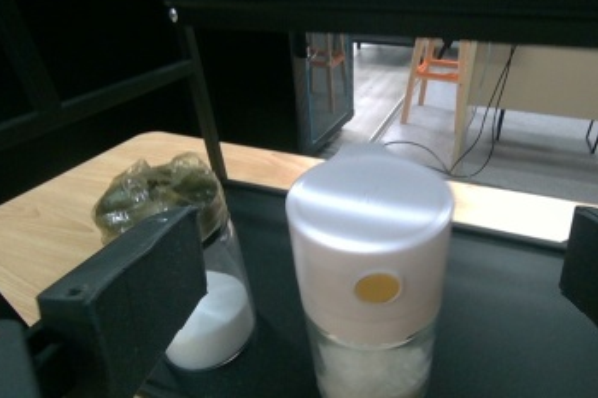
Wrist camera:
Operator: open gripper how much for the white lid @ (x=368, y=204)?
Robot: 2.1 inches
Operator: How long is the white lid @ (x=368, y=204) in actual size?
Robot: 3.0 inches
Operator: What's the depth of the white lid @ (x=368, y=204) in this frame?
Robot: 5.0 inches
